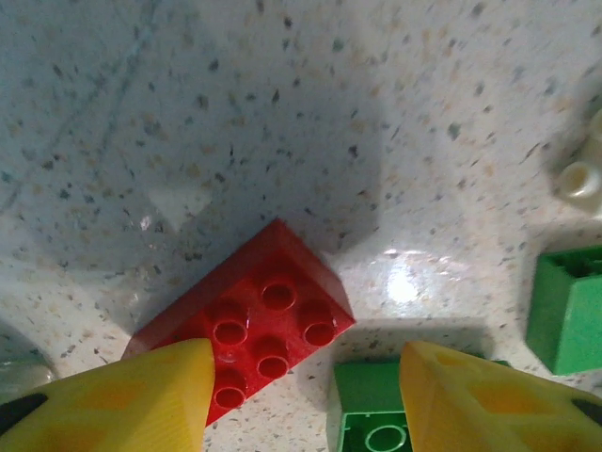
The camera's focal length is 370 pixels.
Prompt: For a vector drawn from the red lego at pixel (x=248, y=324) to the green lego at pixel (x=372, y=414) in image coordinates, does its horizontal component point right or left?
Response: right

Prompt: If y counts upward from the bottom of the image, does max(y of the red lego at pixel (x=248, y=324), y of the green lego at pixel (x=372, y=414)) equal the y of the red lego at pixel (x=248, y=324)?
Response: yes

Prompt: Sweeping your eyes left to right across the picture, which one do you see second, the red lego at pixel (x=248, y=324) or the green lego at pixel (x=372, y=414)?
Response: the green lego

